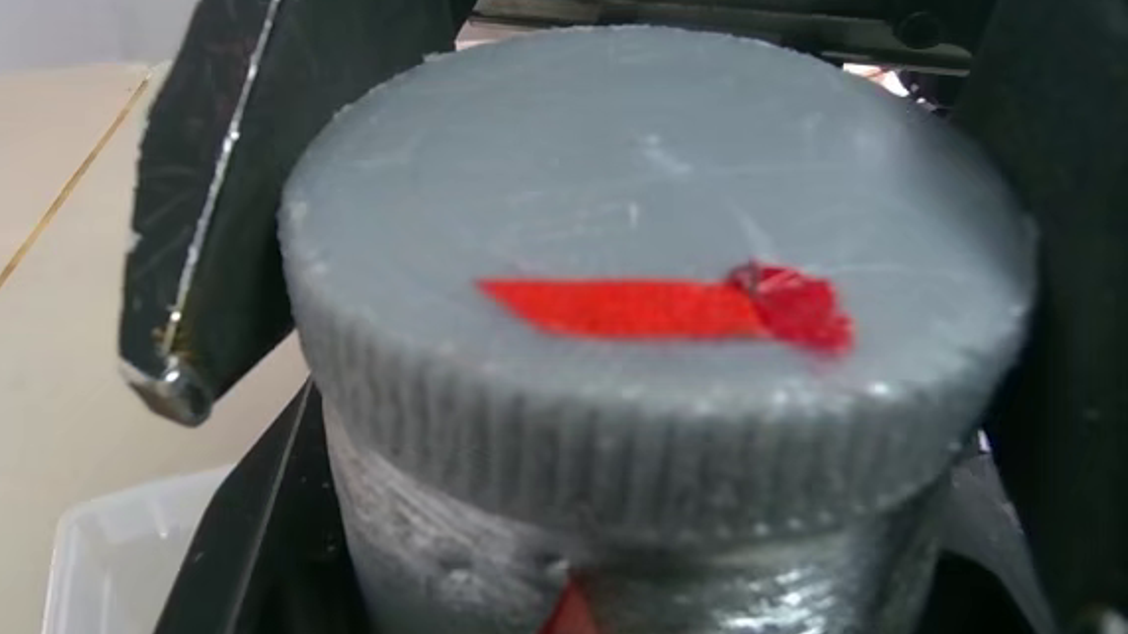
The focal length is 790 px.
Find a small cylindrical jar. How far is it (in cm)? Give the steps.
Pixel: (735, 494)
Edge pixels: (315, 375), (989, 396)
Size in pixels = sqrt((989 - 315)**2 + (396 - 375)**2) = 674 px
Real size ~ 4.6 cm
Depth = focal length * real size / size in pixels = 790 * 4.6 / 674 = 5.4 cm
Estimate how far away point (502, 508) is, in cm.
5.2
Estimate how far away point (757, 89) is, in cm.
6.4
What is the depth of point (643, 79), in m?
0.065
